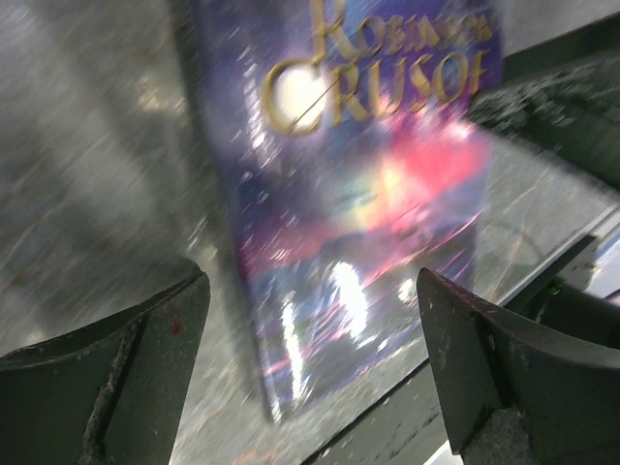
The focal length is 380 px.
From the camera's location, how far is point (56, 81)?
106mm

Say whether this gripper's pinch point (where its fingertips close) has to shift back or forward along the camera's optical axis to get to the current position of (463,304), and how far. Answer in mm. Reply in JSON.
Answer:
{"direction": "back", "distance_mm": 43}

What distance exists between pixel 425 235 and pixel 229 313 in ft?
0.340

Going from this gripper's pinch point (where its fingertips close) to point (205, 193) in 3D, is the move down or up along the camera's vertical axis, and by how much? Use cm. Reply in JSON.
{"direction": "up", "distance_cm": 3.4}

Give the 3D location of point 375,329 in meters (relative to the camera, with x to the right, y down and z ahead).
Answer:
(0.031, 0.049, 0.196)

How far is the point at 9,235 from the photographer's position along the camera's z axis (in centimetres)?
11.1

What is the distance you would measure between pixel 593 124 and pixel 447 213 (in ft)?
0.253

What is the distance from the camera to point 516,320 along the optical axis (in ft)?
0.313

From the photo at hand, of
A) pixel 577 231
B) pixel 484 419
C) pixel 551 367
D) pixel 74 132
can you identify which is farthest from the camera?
pixel 577 231

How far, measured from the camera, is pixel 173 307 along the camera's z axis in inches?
4.57

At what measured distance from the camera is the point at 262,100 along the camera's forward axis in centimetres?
12.2

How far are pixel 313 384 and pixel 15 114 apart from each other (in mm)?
155

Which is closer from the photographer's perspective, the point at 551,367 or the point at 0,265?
the point at 551,367

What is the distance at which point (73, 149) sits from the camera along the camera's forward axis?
0.371ft

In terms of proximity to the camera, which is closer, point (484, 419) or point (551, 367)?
point (551, 367)

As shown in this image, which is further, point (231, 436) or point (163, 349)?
point (231, 436)

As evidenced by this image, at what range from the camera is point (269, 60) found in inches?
4.67

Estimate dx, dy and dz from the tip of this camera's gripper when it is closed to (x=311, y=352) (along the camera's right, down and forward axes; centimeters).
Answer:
(0.0, 3.6, 2.5)

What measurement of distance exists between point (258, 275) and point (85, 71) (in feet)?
0.281

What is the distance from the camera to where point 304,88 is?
12.8 cm

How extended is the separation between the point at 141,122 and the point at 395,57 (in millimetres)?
96

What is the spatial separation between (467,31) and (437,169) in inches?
2.39

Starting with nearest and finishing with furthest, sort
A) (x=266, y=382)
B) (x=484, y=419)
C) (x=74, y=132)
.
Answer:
(x=484, y=419)
(x=74, y=132)
(x=266, y=382)

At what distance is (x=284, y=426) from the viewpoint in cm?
21.1

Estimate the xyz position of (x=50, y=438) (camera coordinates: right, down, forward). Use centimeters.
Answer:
(-4.5, 3.5, 6.4)

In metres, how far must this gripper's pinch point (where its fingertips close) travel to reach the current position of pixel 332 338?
0.044

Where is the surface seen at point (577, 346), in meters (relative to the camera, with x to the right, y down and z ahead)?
(0.055, 0.023, 0.078)
